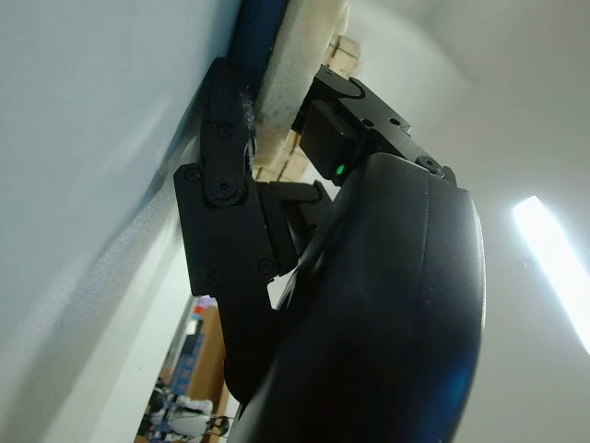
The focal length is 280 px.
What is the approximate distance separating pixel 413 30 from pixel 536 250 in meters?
2.583

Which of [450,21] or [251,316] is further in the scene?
[450,21]

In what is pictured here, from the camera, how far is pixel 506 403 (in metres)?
2.177

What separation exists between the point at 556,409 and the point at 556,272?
3.382 ft

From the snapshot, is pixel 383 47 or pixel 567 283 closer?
pixel 567 283

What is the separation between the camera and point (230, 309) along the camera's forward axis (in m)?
0.072

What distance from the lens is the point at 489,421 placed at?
7.297ft

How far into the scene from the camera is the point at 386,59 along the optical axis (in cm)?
315.6

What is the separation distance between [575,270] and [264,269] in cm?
295.8

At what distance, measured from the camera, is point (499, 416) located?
218.7 cm

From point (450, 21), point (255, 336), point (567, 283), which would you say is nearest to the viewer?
point (255, 336)

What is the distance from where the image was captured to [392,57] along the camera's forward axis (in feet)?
10.354

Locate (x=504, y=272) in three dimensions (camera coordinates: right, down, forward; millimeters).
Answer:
(1921, 491, 2406)

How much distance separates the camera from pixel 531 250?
229.4 cm

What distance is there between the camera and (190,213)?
78mm

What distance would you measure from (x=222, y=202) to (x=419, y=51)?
12.952ft

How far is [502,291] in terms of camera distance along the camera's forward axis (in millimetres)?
2380

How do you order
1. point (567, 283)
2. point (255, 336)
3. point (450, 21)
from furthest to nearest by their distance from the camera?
point (450, 21), point (567, 283), point (255, 336)

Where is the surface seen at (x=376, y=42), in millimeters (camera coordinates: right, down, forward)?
(1016, -1935, 3074)

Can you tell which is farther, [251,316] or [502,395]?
[502,395]

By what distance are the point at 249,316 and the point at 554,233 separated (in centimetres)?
301.3

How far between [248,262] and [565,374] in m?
3.076

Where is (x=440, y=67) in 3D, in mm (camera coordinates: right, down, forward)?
(1831, -1759, 3255)
